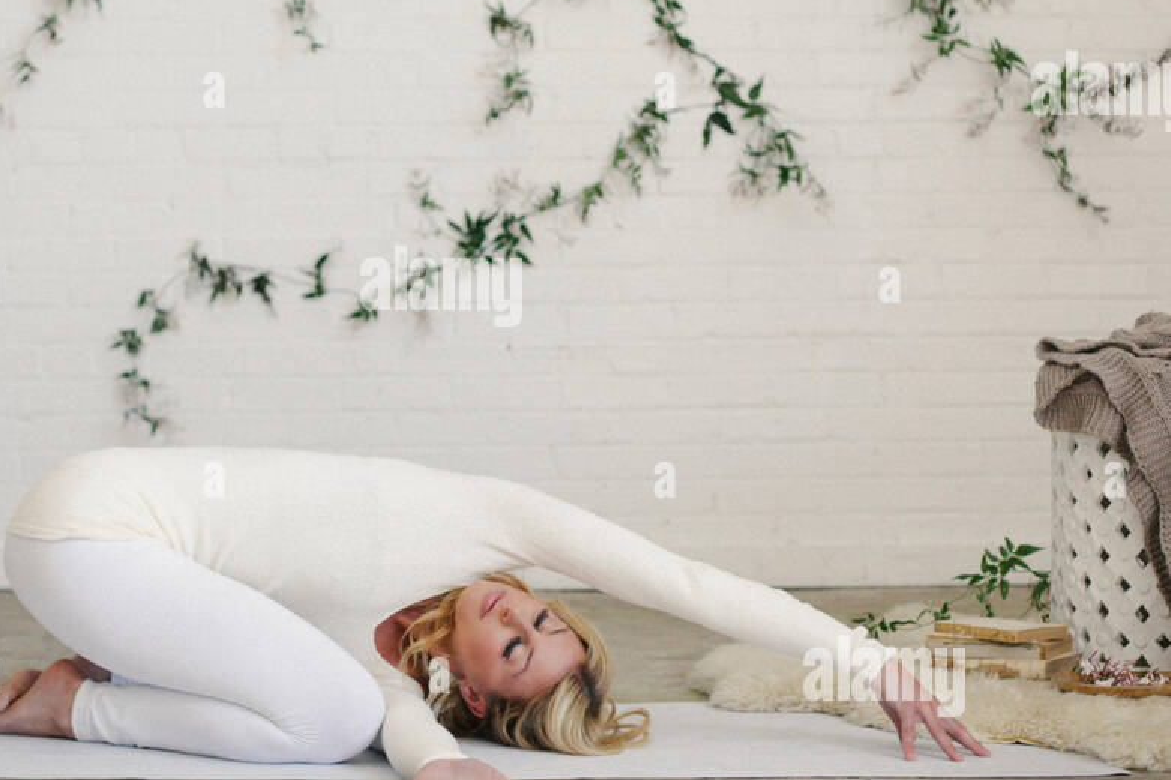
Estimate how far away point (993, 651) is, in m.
3.055
